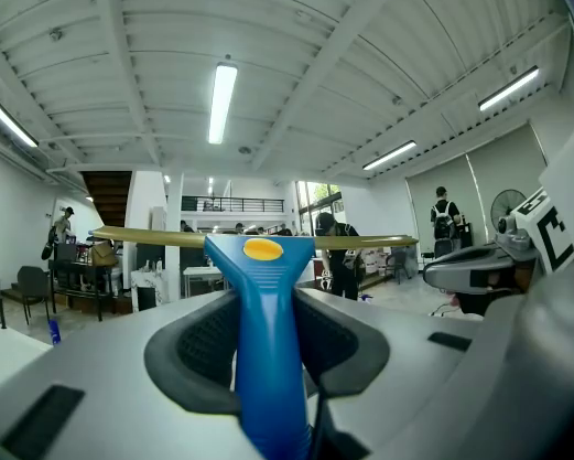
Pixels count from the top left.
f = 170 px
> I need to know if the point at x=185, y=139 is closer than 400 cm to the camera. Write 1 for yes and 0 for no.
1
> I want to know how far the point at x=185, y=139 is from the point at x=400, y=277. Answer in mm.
5840 mm
